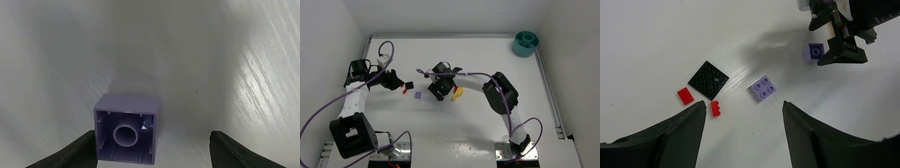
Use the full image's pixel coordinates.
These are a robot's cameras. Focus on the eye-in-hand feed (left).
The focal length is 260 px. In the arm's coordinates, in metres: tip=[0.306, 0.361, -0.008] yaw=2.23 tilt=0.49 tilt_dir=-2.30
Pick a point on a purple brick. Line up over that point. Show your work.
Purple brick: at (126, 137)
Spot straight below the gripper: (153, 136)
Error right in the image: about -0.014 m
Error up in the image: about 0.005 m
Image right, in the arm's axes = (cos(yaw), sin(yaw)) = (cos(2.23), sin(2.23)) = (-0.612, 0.790)
Image up, in the arm's axes = (-sin(yaw), cos(yaw)) = (-0.790, -0.612)
Move = error right * image right + error up * image up = -0.014 * (-0.612, 0.790) + 0.005 * (-0.790, -0.612) = (0.005, -0.014) m
New position = tip + move = (0.306, 0.361) + (0.005, -0.014) = (0.311, 0.347) m
Distance to move = sqrt(0.005^2 + (-0.014)^2) = 0.015 m
Lined up already (within 0.02 m)? 0.015 < 0.02, so yes
